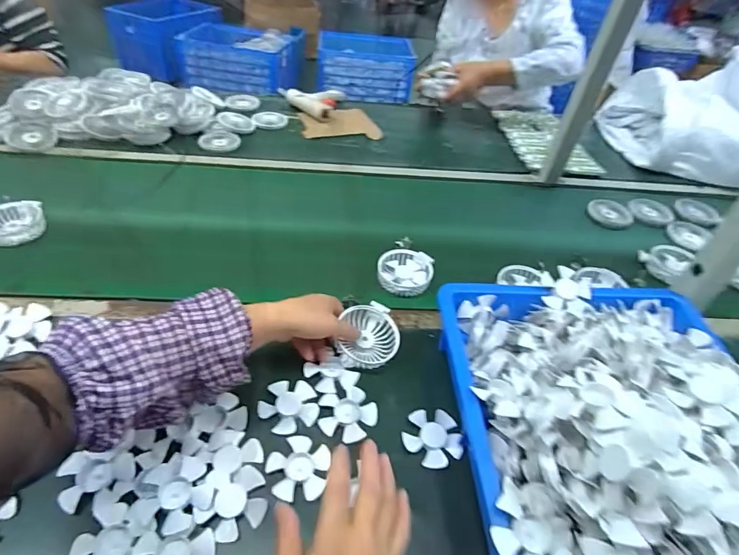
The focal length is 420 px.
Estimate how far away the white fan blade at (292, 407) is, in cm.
52.2
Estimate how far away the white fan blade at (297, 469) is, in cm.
47.2
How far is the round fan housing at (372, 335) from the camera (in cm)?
59.9
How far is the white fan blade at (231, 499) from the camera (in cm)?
43.8
